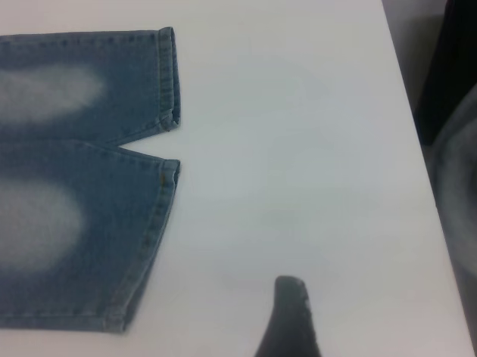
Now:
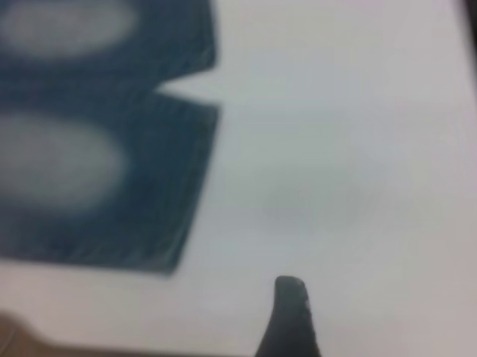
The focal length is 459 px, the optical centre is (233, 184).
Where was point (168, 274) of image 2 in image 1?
[121, 332]
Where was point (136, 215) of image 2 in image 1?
[91, 270]
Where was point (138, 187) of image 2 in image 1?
[94, 243]
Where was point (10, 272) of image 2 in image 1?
out of view
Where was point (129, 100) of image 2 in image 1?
[91, 160]
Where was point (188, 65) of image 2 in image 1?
[150, 128]
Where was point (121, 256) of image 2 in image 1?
[72, 313]
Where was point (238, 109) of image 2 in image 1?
[198, 167]
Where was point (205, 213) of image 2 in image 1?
[162, 267]
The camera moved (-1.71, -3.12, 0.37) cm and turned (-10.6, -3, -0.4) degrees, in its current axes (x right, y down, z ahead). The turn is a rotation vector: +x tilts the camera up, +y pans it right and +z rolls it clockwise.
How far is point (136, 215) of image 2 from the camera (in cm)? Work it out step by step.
In image 1: (91, 270)
Lens distortion: small
Corrected for the turn = (91, 270) rotated by (10.6, 3, 0.4) degrees = (119, 183)
Disparity in y = 183 − 215 = -32 px
Pixels from centre = 183 − 184 = -1 px
Depth = (focal length × move down − pixels from centre × move ahead) ÷ disparity = (459 × (-3.12) − (-1) × 0.37) ÷ (-32) = (-1432.08 − (-0.37)) ÷ (-32) = -1431.71 ÷ (-32) = 44.7 cm
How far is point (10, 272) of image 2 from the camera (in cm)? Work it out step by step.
In image 1: out of view, so can't triangulate
Depth by eye ≈ 42.9 cm
